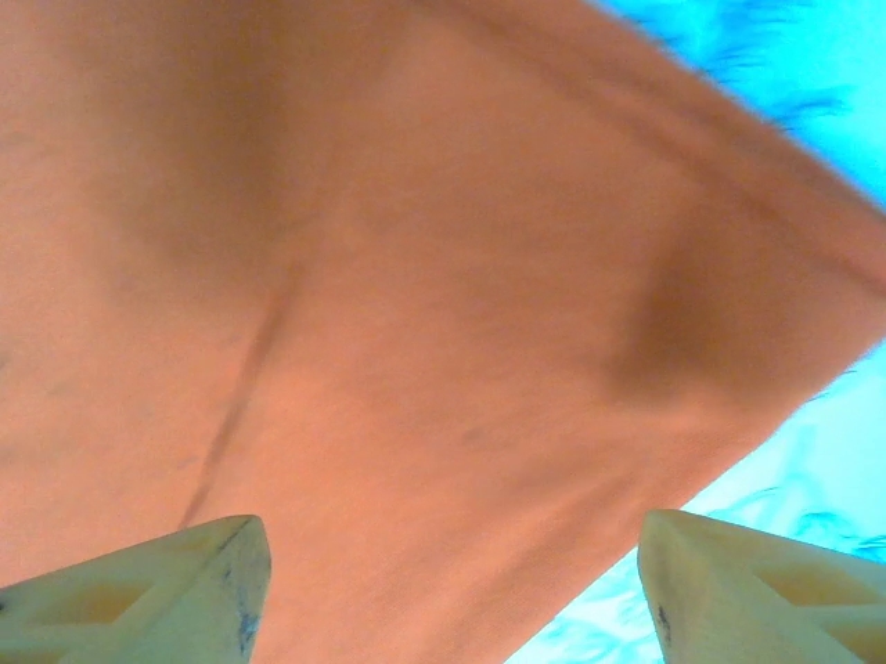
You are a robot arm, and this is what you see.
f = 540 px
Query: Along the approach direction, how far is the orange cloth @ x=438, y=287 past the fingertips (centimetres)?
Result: 4.1 centimetres
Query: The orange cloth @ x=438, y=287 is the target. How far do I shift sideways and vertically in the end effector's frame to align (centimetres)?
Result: left by 0.3 centimetres and up by 3.1 centimetres
